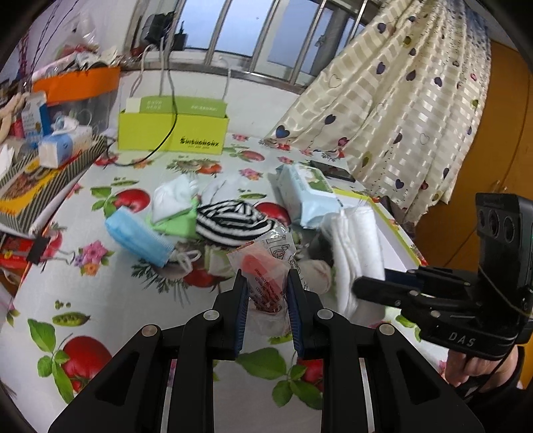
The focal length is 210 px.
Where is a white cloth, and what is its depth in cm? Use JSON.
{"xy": [173, 196], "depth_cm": 24.7}
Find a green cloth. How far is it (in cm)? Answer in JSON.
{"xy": [182, 224], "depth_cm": 25.9}
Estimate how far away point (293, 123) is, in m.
0.619
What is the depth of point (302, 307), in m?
0.084
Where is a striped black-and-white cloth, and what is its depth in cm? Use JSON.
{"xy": [230, 223], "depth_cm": 20.1}
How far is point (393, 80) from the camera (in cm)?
47.9
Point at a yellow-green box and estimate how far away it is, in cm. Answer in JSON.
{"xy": [141, 131], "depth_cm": 37.6}
